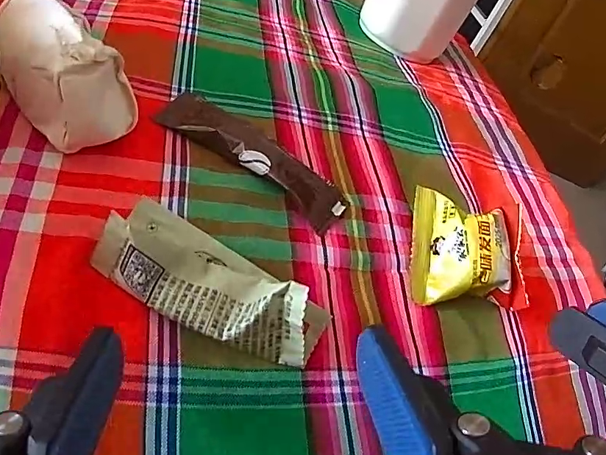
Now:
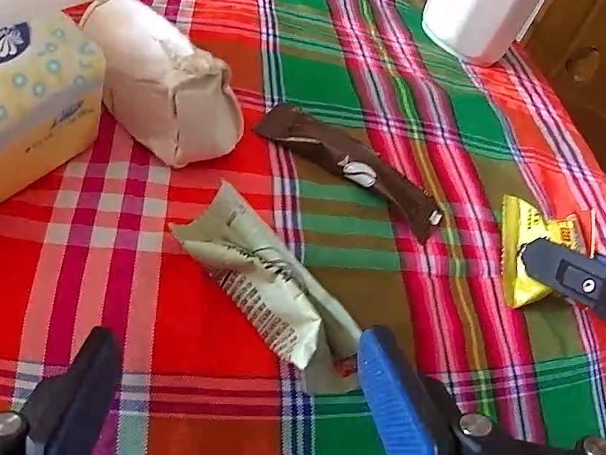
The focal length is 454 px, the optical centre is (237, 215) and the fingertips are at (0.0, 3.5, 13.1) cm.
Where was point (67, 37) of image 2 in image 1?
out of view
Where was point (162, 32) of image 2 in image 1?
[59, 21]
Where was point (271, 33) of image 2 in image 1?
[190, 26]
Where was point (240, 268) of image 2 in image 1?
[115, 251]
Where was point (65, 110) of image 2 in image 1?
out of view
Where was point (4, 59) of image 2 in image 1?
out of view
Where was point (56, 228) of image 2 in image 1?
out of view
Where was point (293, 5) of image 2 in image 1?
[220, 0]
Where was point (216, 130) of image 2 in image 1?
[103, 116]
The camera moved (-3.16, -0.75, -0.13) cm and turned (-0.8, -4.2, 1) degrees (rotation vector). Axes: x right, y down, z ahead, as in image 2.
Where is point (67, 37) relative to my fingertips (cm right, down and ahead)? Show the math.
Same point in image 1: out of view, so can't triangulate
Depth ~ 14.1 cm
Right of the camera ~ -5.9 cm
Down from the camera ~ -6.2 cm
From the fingertips = (right, down, depth) - fingertips = (-5.9, -6.2, 14.1) - (0.0, 3.5, 13.1) = (-5.9, -9.7, 1.0) cm
If I closed now, would that point be between the fingertips? no
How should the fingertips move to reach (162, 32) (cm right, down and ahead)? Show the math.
Same point in image 1: (59, 21)
Lens distortion: too large to triangulate
Depth ~ 16.5 cm
Right of the camera ~ -2.9 cm
Down from the camera ~ -7.1 cm
From the fingertips = (right, down, depth) - fingertips = (-2.9, -7.1, 16.5) - (0.0, 3.5, 13.1) = (-2.9, -10.6, 3.4) cm
If I closed now, would that point be between the fingertips? no
